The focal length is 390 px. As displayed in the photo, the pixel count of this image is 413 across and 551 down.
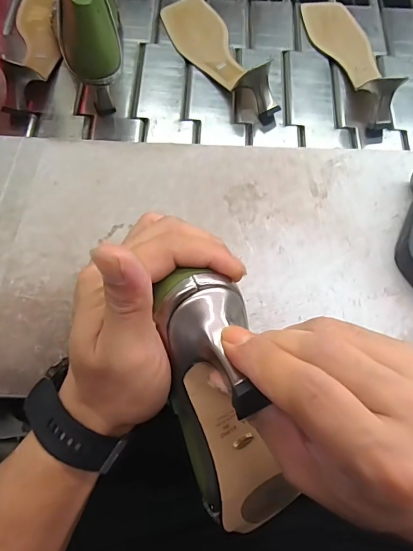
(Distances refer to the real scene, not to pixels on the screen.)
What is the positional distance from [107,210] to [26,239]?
76mm

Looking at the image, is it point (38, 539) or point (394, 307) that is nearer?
point (38, 539)

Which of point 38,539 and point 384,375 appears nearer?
point 384,375

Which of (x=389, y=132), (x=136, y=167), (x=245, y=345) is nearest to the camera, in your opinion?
(x=245, y=345)

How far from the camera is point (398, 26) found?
0.546 m

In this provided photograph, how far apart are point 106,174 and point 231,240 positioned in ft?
0.444

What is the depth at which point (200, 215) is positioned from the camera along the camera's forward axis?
0.373 metres

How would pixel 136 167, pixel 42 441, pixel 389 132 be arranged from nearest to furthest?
pixel 42 441
pixel 136 167
pixel 389 132

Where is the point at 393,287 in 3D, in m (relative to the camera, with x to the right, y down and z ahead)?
(0.168, 0.011, 0.353)

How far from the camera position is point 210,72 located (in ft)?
1.630

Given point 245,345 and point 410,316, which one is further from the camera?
point 410,316

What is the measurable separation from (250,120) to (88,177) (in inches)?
8.71

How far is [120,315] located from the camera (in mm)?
182

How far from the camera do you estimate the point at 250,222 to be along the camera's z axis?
371 millimetres

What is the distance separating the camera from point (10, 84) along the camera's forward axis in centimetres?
44.1

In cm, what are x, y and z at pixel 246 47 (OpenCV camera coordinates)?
(5.4, -30.8, 52.4)

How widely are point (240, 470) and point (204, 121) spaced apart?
1.264ft

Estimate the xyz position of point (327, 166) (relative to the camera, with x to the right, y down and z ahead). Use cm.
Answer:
(12.3, -11.1, 39.6)

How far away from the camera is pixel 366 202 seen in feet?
1.254

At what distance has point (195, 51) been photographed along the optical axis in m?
0.509

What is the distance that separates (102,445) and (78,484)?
0.028 metres

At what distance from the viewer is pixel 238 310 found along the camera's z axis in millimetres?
221

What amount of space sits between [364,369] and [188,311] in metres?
0.088
